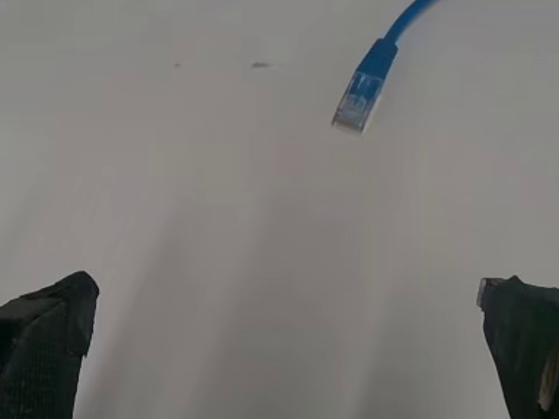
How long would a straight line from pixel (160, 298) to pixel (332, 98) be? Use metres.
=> 0.099
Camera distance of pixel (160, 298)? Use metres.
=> 0.176
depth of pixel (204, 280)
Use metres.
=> 0.180
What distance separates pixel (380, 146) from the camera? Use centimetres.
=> 20.7
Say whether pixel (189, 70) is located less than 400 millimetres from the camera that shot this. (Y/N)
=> Y
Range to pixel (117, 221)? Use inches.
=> 7.5
